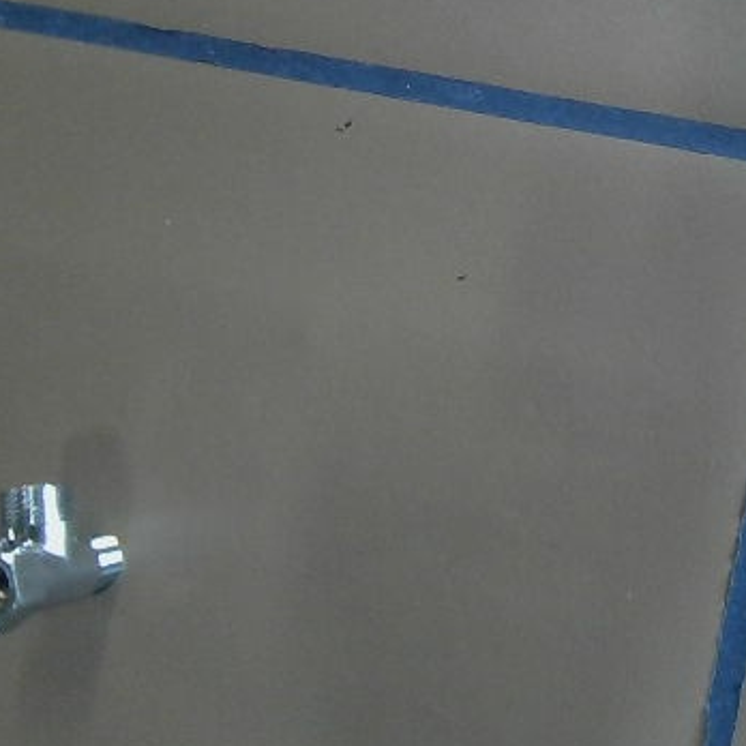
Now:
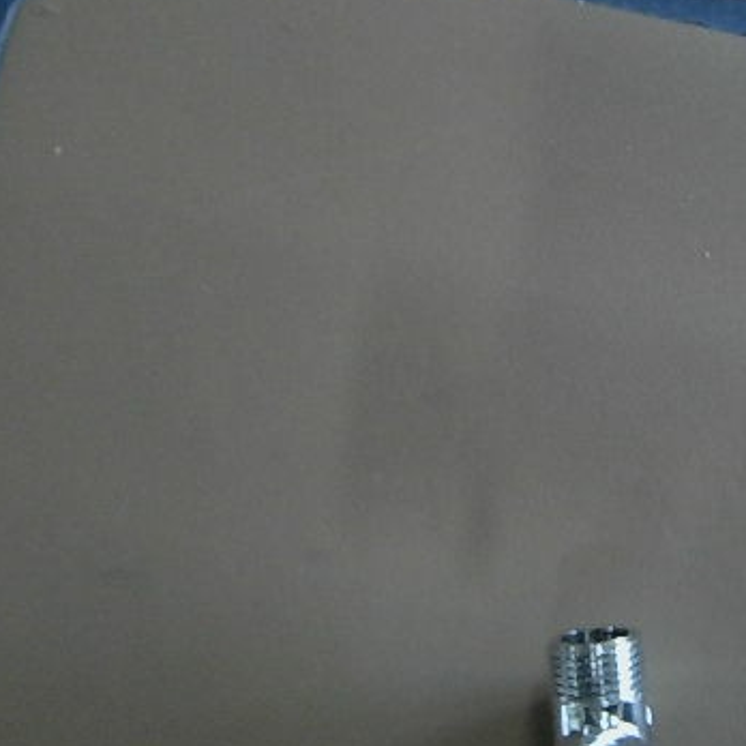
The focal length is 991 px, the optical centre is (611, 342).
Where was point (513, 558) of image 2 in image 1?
[30, 444]
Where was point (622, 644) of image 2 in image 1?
[42, 486]
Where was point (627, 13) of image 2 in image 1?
[111, 50]
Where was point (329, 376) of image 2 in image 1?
out of view
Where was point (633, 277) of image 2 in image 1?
[114, 239]
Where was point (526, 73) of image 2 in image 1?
[41, 96]
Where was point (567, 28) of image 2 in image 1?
[69, 63]
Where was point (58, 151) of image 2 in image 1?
out of view
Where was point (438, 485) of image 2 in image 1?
out of view
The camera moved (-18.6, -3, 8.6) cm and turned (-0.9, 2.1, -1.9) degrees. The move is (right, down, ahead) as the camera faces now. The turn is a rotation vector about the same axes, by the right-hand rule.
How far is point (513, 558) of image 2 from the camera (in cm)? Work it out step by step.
Match in image 1: (30, 444)
Lens distortion: small
Without the rotation = (30, 444) rotated by (0.9, -2.1, 1.9) degrees = (-22, 410)
Shift in x = -22 - 513 = -535 px
Pixels from centre = -22 - 611 = -633 px
Depth = (focal length * move right - pixels from centre * move ahead) / shift = (991 * (-18.6) - (-633) * 8.6) / (-535) = (-18432.6 - (-5443.8)) / (-535) = -12988.8 / (-535) = 24.3 cm
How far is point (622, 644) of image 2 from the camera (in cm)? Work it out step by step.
Match in image 1: (42, 486)
Lens distortion: small
Without the rotation = (42, 486) rotated by (0.9, -2.1, 1.9) degrees = (-10, 453)
Shift in x = -10 - 622 = -632 px
Pixels from centre = -10 - 611 = -621 px
Depth = (focal length * move right - pixels from centre * move ahead) / shift = (991 * (-18.6) - (-621) * 8.6) / (-632) = (-18432.6 - (-5340.6)) / (-632) = -13092 / (-632) = 20.7 cm
